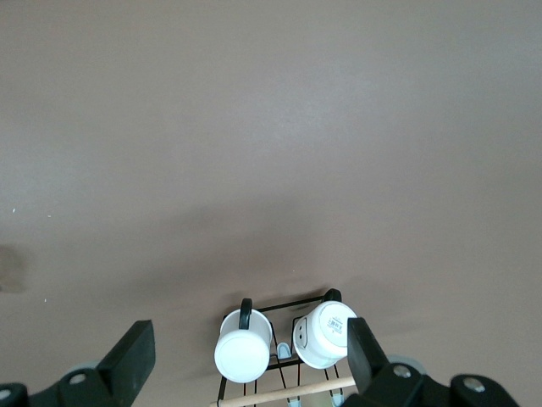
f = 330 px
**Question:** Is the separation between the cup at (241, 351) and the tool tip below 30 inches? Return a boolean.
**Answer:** True

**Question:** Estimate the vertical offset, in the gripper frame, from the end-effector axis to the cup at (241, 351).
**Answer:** 8.2 inches down

